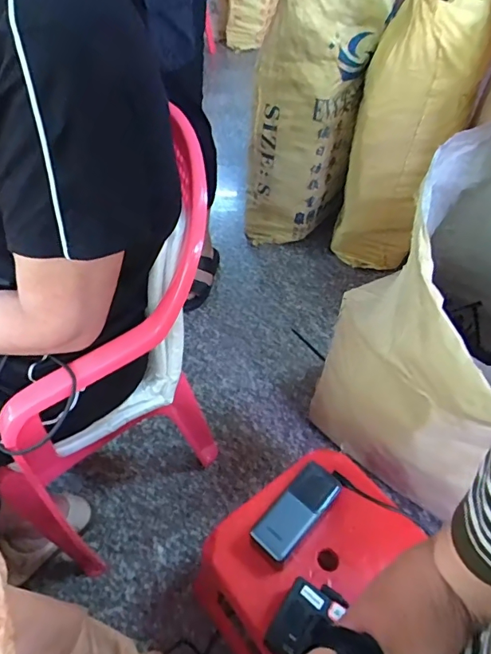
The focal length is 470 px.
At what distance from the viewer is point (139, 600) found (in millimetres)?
817

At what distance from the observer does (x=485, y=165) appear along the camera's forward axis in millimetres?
661

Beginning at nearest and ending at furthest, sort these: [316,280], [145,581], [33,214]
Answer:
1. [33,214]
2. [145,581]
3. [316,280]

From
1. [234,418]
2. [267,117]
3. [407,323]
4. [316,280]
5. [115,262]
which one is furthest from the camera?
[316,280]

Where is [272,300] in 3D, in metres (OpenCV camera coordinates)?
(0.071, -0.071, 1.255)

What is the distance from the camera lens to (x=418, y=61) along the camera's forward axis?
938 millimetres

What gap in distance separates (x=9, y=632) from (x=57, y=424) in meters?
0.26

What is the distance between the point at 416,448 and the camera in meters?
0.72

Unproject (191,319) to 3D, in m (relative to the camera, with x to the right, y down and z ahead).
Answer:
(-0.142, -0.020, 1.224)

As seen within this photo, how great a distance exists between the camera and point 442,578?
358 millimetres

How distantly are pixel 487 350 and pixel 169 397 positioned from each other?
0.54 metres

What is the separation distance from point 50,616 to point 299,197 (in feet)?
3.52

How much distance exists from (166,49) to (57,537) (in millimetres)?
859

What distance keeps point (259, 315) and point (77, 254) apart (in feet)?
2.70

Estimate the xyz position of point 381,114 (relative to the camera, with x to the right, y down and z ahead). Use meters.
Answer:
(0.290, -0.457, 1.010)

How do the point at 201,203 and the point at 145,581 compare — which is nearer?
the point at 201,203

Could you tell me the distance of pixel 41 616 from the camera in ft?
1.70

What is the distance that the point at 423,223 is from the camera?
1.831ft

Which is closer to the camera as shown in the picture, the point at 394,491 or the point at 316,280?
the point at 394,491

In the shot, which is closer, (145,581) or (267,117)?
(145,581)

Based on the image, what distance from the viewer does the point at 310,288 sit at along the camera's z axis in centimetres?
127.9

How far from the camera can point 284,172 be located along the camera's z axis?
1.24m

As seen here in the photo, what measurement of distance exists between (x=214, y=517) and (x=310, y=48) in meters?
0.98
